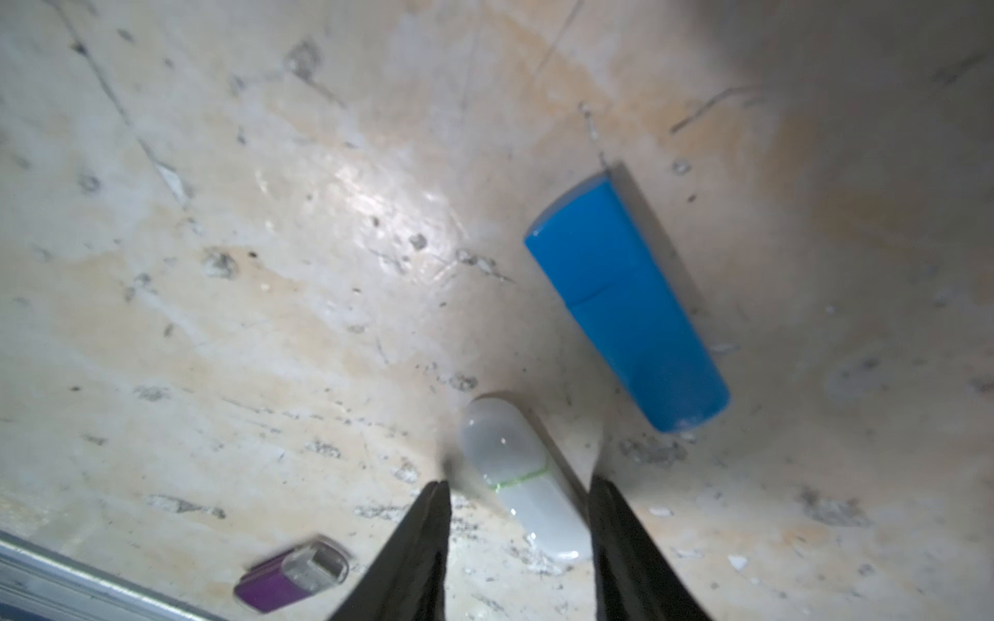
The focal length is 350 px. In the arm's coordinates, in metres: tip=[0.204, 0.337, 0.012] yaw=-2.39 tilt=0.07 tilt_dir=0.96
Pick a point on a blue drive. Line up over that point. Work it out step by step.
Blue drive: pixel (612, 302)
Spot straight below the gripper: (505, 504)
Gap right in the image: about 0.019 m
Gap up in the image: about 0.061 m
Image right, in the arm's axes = (cos(yaw), sin(yaw)) = (cos(-2.39), sin(-2.39)) = (-0.731, -0.683)
Image up, in the arm's axes = (-sin(yaw), cos(yaw)) = (0.683, -0.731)
Move = gap right * image right + gap up * image up = 0.019 * (-0.731, -0.683) + 0.061 * (0.683, -0.731) = (0.028, -0.058) m
New position = tip + move = (0.204, 0.337) + (0.028, -0.058) = (0.232, 0.279) m
Length of the move = sqrt(0.028^2 + (-0.058)^2) = 0.064 m
Lined up already (within 0.02 m)? 0.064 >= 0.02, so no
